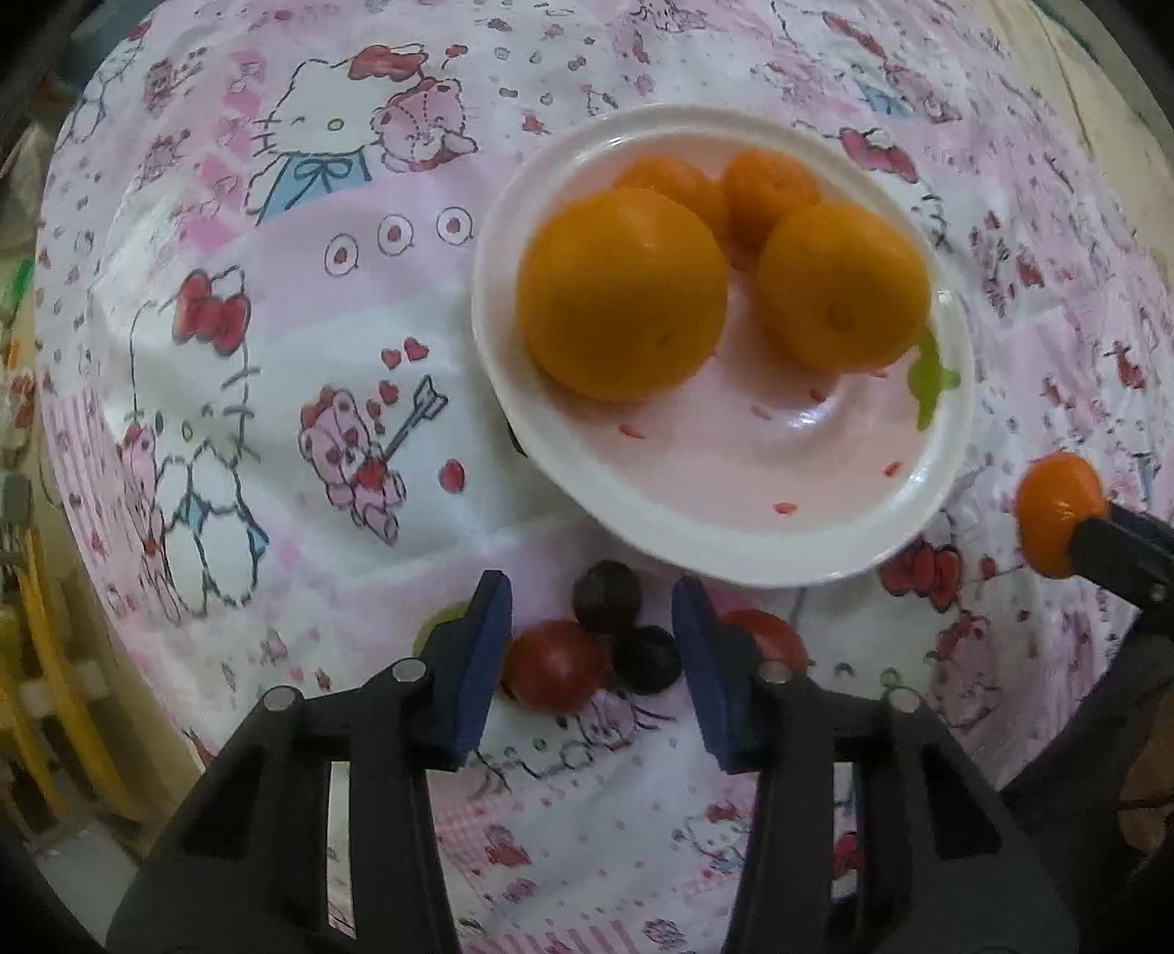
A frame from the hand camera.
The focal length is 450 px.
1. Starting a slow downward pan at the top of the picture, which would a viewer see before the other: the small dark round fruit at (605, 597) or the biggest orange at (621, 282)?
the biggest orange
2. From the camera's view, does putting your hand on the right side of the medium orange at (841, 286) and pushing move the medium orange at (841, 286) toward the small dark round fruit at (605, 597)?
yes
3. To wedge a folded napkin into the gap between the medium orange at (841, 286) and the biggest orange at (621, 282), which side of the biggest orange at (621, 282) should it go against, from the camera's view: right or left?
right
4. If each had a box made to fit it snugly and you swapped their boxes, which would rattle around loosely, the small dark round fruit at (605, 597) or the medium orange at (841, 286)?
the small dark round fruit
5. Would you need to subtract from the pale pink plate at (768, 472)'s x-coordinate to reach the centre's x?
yes
